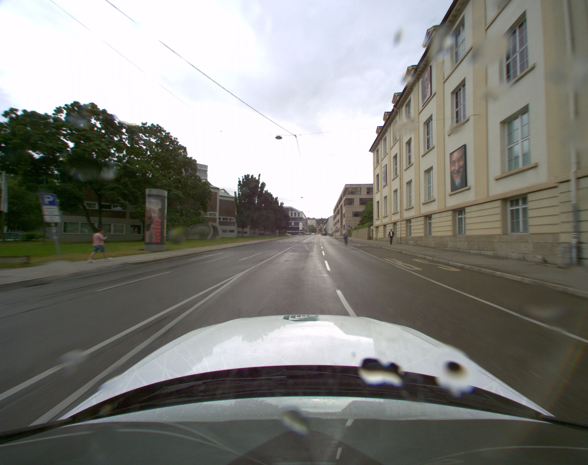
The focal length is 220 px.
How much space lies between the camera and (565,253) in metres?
8.48

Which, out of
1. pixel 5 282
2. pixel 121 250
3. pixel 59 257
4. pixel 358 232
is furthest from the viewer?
pixel 358 232

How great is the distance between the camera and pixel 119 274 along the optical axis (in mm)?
8792

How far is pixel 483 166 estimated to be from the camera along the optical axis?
13.7 meters

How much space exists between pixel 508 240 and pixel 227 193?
59.8m

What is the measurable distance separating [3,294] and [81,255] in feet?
24.1

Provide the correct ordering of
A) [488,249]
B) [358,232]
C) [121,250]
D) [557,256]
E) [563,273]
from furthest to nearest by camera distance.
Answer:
[358,232]
[121,250]
[488,249]
[557,256]
[563,273]

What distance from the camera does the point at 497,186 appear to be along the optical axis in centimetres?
1271

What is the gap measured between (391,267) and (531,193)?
25.6 ft

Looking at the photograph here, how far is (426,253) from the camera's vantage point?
47.9 ft

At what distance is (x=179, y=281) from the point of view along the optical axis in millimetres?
7189

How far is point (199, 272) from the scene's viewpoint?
8953mm

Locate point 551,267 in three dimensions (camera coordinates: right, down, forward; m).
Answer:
(10.06, 1.40, 8.72)

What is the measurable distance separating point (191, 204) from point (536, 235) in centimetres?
4124

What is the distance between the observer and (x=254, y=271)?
8.65 meters

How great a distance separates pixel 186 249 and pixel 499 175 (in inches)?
894

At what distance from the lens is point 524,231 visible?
1127cm

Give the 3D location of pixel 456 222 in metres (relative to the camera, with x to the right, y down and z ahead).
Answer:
(12.01, -0.67, 16.66)

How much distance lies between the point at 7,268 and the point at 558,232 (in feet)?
73.7

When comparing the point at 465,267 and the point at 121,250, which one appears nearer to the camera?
the point at 465,267

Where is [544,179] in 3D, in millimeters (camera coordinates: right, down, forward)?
(11266, -2337, 10071)

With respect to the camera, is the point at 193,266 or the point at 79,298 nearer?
the point at 79,298
